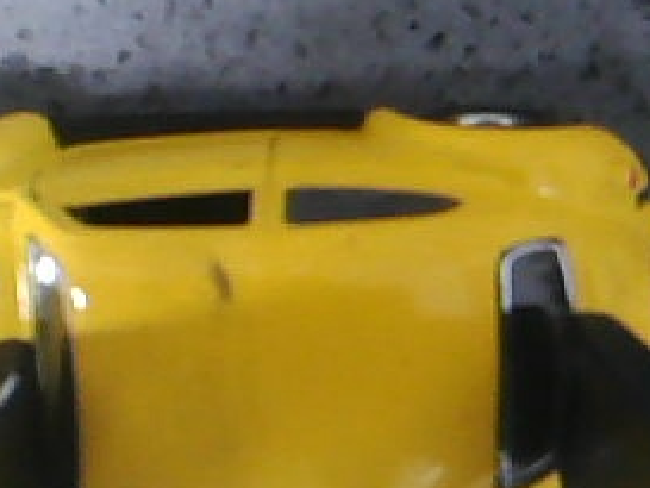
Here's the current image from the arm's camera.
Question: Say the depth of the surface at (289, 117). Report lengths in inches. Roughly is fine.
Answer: It's about 6 inches away.

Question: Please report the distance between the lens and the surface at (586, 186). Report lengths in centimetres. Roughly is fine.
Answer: Depth: 13 centimetres.

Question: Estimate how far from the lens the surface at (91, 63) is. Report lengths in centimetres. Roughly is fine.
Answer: The surface at (91, 63) sits about 15 centimetres away.

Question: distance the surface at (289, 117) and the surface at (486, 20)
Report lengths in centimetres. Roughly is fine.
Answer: Roughly 3 centimetres.

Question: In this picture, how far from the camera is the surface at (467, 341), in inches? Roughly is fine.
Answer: That's 5 inches.

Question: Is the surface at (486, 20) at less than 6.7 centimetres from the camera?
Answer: no

